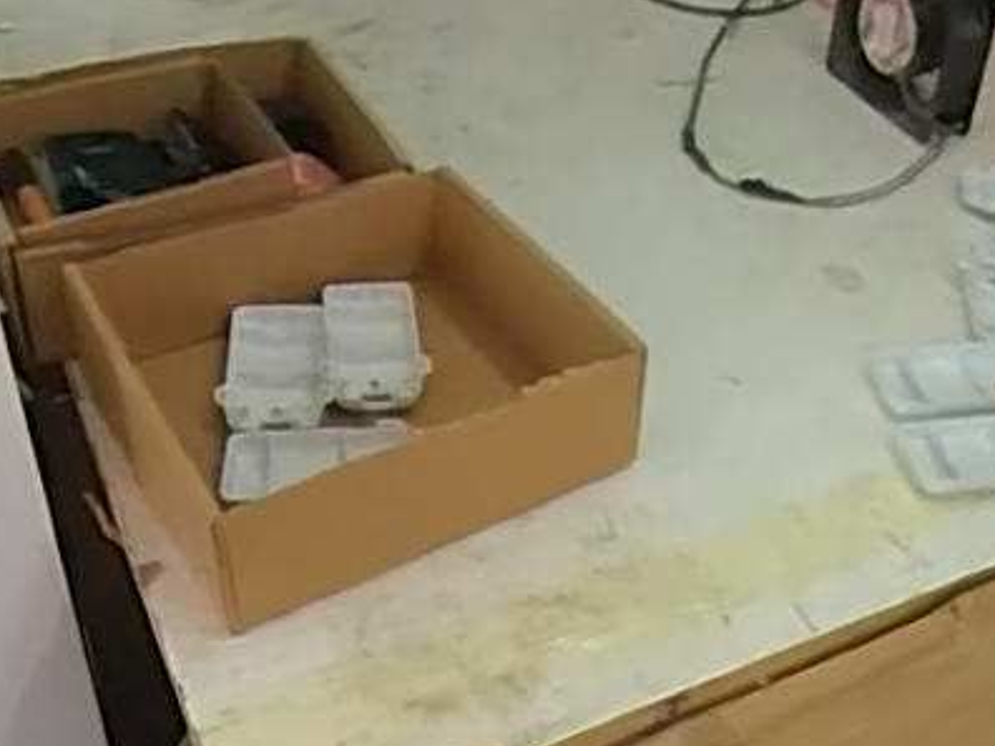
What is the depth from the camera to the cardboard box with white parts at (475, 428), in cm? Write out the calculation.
Opposite edges: (153, 516), (615, 317)
Real size across the view ~ 23.2 cm
Size in pixels = sqrt((615 - 153)**2 + (516 - 317)**2) = 503 px
Focal length ~ 1400 px
Depth = focal length * real size / size in pixels = 1400 * 23.2 / 503 = 64.6 cm
